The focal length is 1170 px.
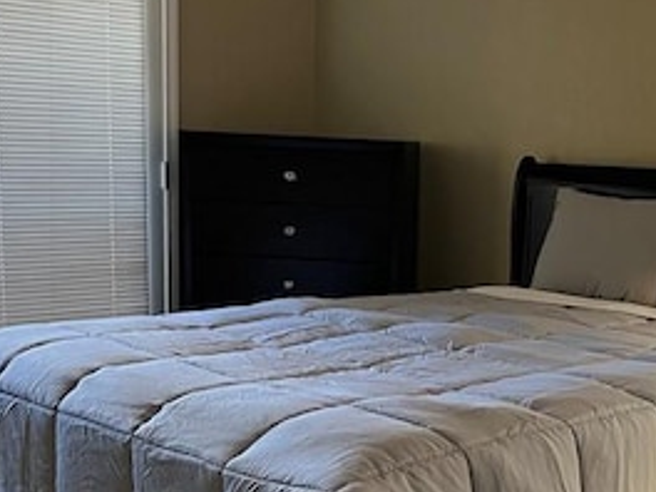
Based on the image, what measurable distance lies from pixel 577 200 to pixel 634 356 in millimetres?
1215

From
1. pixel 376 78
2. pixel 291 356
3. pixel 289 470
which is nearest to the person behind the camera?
pixel 289 470

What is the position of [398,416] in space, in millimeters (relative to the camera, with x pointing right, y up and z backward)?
(126, -304, -2074)

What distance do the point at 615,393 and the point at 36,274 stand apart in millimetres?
2712

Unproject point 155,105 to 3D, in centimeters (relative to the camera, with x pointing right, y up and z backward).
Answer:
(-66, 54, -477)

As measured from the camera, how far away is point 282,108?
16.8ft

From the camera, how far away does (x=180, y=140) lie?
15.5ft

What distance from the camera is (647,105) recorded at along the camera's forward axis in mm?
3914

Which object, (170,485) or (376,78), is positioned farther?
(376,78)

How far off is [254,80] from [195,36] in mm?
319

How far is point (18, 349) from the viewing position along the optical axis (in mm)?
2724

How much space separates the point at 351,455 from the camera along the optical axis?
73.8 inches

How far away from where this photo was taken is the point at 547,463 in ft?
6.78

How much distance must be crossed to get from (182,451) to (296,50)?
3.28 metres

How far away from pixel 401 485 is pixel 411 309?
4.95 feet

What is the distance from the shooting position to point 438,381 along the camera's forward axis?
241cm

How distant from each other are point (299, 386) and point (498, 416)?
438 millimetres

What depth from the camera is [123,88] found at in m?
4.69

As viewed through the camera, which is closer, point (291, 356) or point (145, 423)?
point (145, 423)

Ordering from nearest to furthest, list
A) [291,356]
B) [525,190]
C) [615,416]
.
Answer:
[615,416] < [291,356] < [525,190]

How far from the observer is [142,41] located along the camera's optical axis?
185 inches

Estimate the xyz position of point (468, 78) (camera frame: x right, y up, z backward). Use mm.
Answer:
(542, 637, -4547)

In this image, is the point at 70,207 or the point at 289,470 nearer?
the point at 289,470
